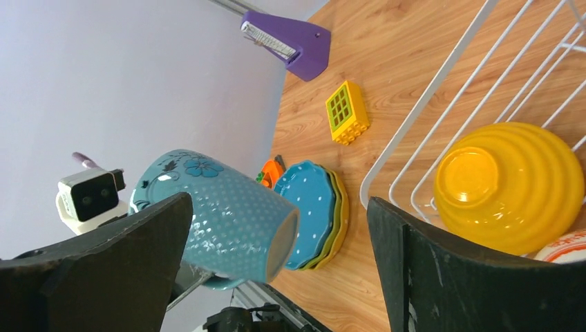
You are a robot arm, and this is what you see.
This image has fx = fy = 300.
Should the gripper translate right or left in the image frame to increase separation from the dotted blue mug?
right
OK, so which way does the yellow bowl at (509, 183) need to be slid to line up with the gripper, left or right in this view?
left
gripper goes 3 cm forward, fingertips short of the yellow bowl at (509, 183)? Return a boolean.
true
